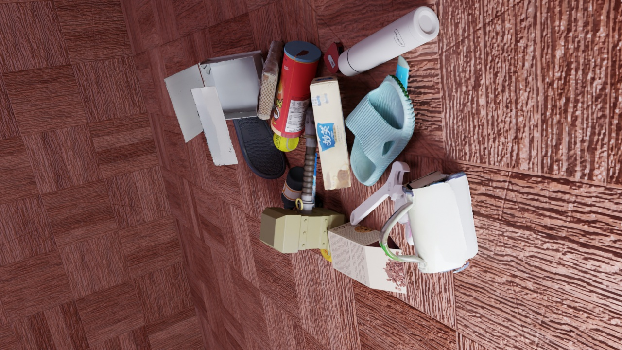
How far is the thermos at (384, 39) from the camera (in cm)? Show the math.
Edge pixels: (338, 67), (437, 17)
Real span across the view ≈ 19.2 cm
Span in the image = √((437 − 338)² + (67 − 17)²) = 111 px
Focal length ≈ 450 px
Distance from the camera = focal length × real span ÷ span in the image = 450 × 19.2 ÷ 111 = 77.8 cm
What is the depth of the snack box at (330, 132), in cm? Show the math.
Edge pixels: (322, 77), (337, 189)
Real span across the view ≈ 23.0 cm
Span in the image = √((337 − 322)² + (189 − 77)²) = 113 px
Distance from the camera = focal length × real span ÷ span in the image = 450 × 23.0 ÷ 113 = 91.6 cm
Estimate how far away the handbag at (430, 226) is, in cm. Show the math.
Edge pixels: (431, 172), (431, 273)
Real span across the view ≈ 15.7 cm
Span in the image = 273 − 172 = 101 px
Distance from the camera = focal length × real span ÷ span in the image = 450 × 15.7 ÷ 101 = 70.0 cm
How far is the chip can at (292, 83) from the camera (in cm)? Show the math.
Edge pixels: (305, 41), (281, 136)
Real span across the view ≈ 22.7 cm
Span in the image = √((305 − 281)² + (136 − 41)²) = 98 px
Distance from the camera = focal length × real span ÷ span in the image = 450 × 22.7 ÷ 98 = 104.2 cm
